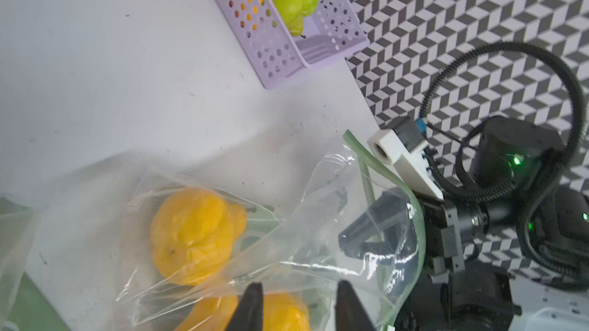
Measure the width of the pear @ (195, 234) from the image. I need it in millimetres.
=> 67mm
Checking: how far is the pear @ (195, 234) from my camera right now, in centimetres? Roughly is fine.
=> 22cm
